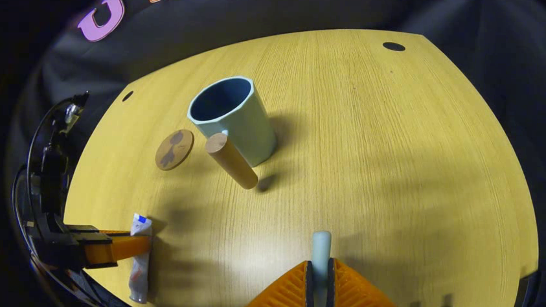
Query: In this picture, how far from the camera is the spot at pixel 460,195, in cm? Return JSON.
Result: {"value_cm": 16.0}
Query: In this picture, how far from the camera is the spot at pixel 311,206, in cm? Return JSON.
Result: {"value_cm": 21.0}
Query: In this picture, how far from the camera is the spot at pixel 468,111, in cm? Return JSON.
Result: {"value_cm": 21.6}
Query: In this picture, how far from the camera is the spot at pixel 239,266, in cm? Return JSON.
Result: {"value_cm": 19.2}
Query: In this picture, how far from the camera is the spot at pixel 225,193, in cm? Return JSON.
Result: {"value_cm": 25.1}
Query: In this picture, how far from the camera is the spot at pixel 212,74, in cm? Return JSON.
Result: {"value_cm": 45.0}
